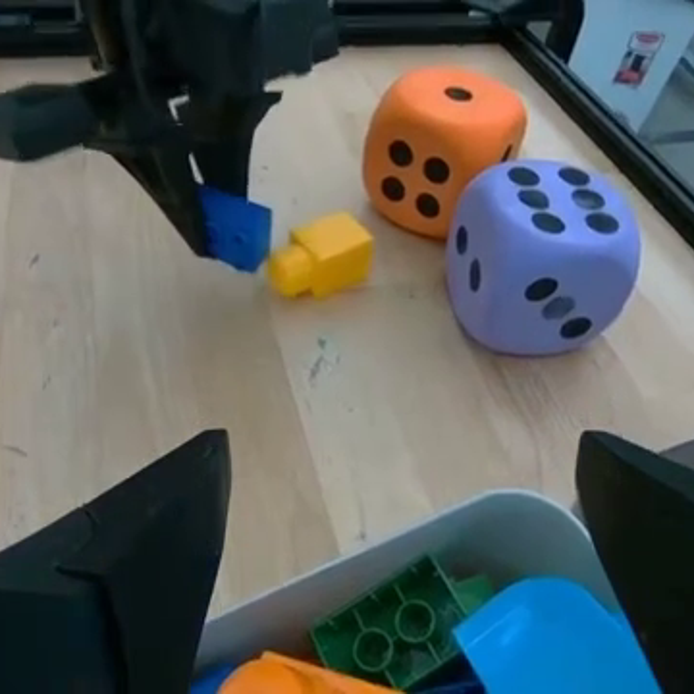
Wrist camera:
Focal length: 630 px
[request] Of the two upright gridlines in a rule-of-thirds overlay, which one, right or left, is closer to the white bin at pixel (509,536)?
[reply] right
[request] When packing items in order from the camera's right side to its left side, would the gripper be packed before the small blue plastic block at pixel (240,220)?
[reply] yes
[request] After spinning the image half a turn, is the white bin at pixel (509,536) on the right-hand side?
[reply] no
